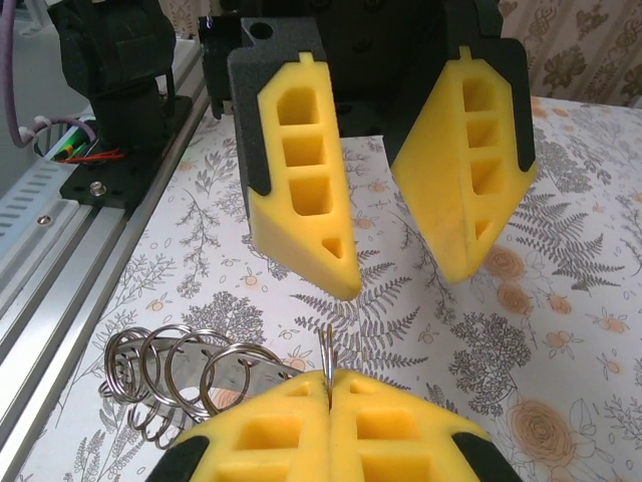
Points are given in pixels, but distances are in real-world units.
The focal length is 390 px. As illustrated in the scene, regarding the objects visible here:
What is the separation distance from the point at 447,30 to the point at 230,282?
0.247 meters

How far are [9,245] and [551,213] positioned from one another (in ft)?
1.658

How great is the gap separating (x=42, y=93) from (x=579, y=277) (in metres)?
0.637

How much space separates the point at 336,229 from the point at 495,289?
0.274 m

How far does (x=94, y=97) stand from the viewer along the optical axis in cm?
34.3

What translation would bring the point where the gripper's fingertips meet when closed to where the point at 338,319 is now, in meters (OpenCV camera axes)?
(0.010, 0.024, 0.205)

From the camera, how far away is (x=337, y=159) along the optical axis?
0.341 feet

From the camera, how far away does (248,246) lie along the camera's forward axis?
0.340 m

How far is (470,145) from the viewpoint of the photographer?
118mm

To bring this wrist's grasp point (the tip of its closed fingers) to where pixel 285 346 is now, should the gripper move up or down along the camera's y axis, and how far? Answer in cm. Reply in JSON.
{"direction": "down", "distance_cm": 4.0}

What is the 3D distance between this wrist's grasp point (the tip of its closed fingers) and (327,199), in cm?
4.8

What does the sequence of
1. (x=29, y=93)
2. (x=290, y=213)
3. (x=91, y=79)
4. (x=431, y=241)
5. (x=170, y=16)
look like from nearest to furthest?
(x=290, y=213) → (x=431, y=241) → (x=91, y=79) → (x=29, y=93) → (x=170, y=16)

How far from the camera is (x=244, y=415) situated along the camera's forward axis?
70mm

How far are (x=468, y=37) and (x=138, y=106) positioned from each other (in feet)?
1.113

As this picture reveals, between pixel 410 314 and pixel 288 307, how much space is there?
9.6cm

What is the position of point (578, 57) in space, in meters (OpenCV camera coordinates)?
(0.420, -0.302, 0.639)

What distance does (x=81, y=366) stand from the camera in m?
0.255

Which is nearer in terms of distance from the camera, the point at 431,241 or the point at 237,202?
the point at 431,241

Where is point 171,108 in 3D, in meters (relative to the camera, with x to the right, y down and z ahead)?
(-0.172, -0.148, 0.437)

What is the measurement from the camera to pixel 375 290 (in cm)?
32.0

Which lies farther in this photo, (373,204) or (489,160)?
(373,204)

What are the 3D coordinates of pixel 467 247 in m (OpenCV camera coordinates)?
(0.041, 0.002, 0.111)

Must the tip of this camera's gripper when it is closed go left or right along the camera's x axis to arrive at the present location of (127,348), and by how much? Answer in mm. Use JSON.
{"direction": "left", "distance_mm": 121}

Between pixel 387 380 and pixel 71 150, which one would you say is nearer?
pixel 387 380

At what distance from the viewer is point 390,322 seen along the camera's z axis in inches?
11.81

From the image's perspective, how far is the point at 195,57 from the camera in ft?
1.922

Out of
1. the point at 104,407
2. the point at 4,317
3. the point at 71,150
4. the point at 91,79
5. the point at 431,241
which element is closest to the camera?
the point at 431,241
